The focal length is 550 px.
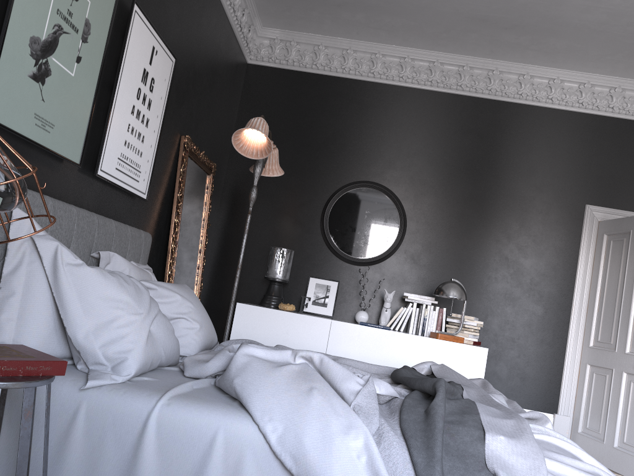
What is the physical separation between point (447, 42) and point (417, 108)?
73 centimetres

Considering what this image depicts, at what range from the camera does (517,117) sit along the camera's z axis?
594 centimetres

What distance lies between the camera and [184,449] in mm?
2001

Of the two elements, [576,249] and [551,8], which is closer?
[551,8]

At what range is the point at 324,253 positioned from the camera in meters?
5.92

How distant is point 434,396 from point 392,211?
3.73 metres

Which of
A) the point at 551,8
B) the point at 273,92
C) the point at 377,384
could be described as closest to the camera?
the point at 377,384

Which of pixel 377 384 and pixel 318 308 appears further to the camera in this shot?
pixel 318 308

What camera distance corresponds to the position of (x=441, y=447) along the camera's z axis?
74.8 inches

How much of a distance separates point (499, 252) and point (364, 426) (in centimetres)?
426

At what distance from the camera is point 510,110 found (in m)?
5.96

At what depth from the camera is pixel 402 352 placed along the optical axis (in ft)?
16.8

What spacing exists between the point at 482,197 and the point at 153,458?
186 inches

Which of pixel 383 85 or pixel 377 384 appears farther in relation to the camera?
pixel 383 85

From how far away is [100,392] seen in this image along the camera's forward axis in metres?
2.07

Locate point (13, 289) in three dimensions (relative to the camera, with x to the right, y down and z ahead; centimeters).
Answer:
(-122, 16, 220)

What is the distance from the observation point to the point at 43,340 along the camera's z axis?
221 cm

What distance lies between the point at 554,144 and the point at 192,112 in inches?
150

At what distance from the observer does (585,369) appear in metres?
5.54

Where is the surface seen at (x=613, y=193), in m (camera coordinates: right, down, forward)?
(3.14, -0.59, 5.80)

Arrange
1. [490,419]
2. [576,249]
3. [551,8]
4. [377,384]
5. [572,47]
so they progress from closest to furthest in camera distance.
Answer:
[490,419], [377,384], [551,8], [572,47], [576,249]

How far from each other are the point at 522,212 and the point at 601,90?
5.12 feet

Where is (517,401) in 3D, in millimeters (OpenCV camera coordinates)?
(2063, 1563, 5637)
